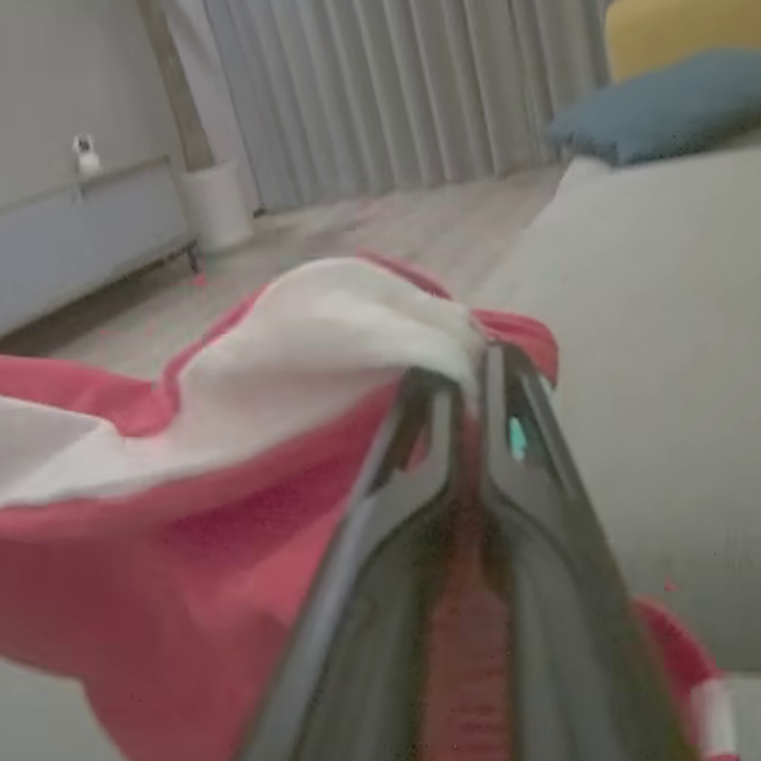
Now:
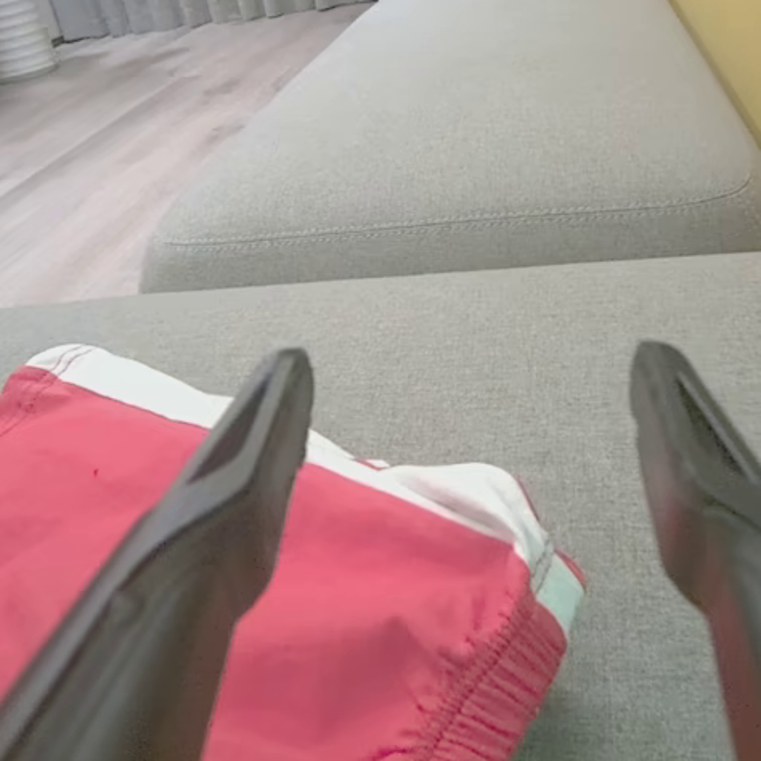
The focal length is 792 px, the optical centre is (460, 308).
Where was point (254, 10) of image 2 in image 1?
[435, 178]
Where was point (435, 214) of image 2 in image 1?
[654, 542]
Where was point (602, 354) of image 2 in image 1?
out of view
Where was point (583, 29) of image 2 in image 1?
out of view
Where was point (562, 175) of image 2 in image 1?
out of view
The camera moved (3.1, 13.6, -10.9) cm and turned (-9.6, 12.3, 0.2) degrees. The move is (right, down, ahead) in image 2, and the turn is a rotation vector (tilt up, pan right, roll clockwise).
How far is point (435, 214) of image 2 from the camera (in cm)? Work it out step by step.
Match in image 1: (654, 542)
Lens distortion: small
With the camera's turn undone = (654, 542) rotated by (9.6, -12.3, -0.2) degrees = (477, 398)
Parallax in y = 398 − 214 = 184 px
Pixels from centre = 398 − 308 = 90 px
Depth = (focal length × move down − pixels from centre × move ahead) ÷ parallax = (792 × 13.6 − 90 × (-10.9)) ÷ 184 = (10771.2 − (-981)) ÷ 184 = 11752.2 ÷ 184 = 63.9 cm
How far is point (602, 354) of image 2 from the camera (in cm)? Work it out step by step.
Match in image 1: out of view, so can't triangulate
Depth ≈ 35.5 cm
